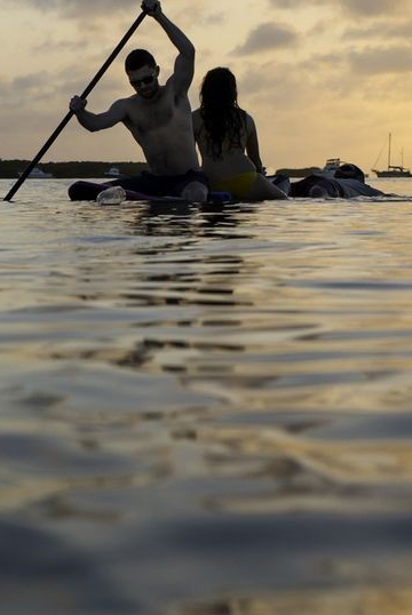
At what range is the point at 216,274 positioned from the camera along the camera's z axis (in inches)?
276

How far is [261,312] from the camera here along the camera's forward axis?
5429 mm

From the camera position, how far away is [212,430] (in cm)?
301

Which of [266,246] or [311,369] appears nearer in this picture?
[311,369]

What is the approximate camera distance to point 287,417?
126 inches

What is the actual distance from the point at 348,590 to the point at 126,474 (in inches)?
31.2

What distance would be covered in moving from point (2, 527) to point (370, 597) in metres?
0.71

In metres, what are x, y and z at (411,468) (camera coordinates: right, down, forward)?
(0.44, 0.34, 2.69)

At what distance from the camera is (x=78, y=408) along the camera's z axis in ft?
10.8

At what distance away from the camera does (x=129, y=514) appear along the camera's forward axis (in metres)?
2.30

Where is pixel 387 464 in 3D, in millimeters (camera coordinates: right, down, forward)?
(393, 340, 2721)

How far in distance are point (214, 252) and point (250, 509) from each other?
626 cm

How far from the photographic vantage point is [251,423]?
3.11m

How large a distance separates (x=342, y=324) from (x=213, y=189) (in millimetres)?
11351

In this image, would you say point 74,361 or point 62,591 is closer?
point 62,591

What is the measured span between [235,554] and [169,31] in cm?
1151

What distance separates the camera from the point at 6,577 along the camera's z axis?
198 centimetres

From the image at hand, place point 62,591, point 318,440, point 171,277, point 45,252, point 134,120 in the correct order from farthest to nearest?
point 134,120
point 45,252
point 171,277
point 318,440
point 62,591

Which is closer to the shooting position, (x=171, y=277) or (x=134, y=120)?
(x=171, y=277)

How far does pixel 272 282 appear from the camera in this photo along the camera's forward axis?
6.74m

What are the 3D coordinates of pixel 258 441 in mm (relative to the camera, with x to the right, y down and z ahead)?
(121, 312, 2919)

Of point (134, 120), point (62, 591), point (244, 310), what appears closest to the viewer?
point (62, 591)

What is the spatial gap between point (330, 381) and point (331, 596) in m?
1.89
